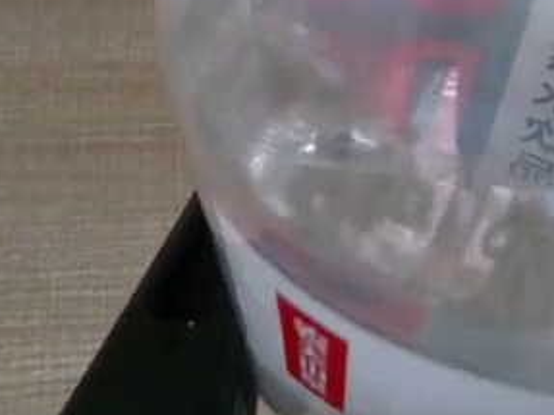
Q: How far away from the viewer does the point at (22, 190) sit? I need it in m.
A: Around 0.192 m
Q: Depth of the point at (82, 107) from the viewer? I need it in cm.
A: Around 20.6 cm
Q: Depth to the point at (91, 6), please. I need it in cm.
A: Around 22.6 cm
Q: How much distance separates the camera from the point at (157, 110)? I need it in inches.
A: Around 8.2 in
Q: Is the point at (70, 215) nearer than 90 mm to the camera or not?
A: Nope
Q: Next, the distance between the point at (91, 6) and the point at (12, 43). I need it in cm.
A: Around 2.9 cm
